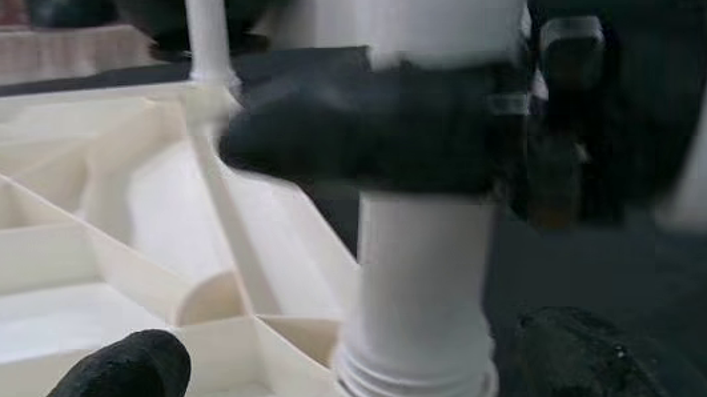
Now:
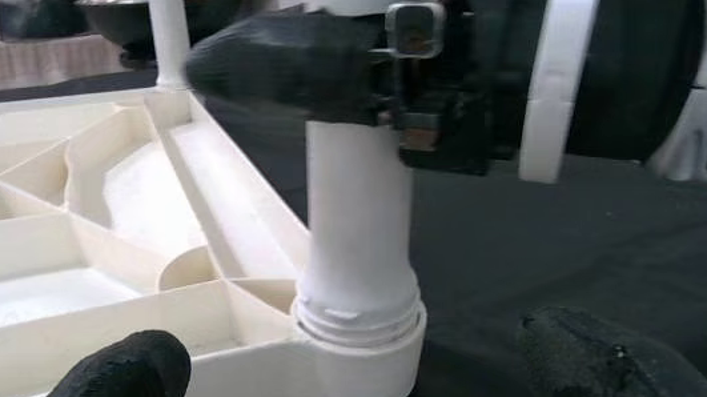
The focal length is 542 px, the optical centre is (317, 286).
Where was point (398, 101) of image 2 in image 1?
moved
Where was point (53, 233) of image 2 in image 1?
[69, 246]
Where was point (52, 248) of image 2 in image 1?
[67, 262]
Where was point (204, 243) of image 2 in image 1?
[232, 267]
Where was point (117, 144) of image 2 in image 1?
[143, 144]
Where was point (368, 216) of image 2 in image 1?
[435, 268]
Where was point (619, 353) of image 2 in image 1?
on the gripper
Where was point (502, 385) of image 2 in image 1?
out of view
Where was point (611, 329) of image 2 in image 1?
on the gripper
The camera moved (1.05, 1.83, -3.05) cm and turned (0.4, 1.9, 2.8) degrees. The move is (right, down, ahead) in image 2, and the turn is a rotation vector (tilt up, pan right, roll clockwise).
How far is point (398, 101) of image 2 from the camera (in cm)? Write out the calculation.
In image 1: it moved, so can't triangulate
Depth by eye ≈ 13.6 cm
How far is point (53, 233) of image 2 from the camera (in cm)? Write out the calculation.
In image 1: (69, 246)
Lens distortion: small
Corrected for the turn = (69, 246) rotated by (-0.4, -1.9, -2.8) degrees = (45, 262)
Disparity in y = 262 − 233 = 29 px
Pixels from centre = 262 − 286 = -24 px
Depth = (focal length × move down − pixels from centre × move ahead) ÷ disparity = (542 × 1.83 − (-24) × (-3.05)) ÷ 29 = (991.86 − 73.2) ÷ 29 = 918.66 ÷ 29 = 31.7 cm
